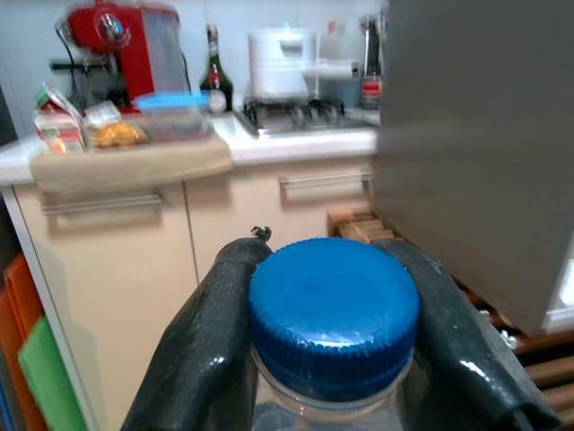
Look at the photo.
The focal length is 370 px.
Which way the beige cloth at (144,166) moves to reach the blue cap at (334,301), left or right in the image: right.
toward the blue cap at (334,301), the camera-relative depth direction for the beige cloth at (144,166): closer
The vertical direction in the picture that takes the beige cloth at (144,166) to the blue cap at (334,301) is down.
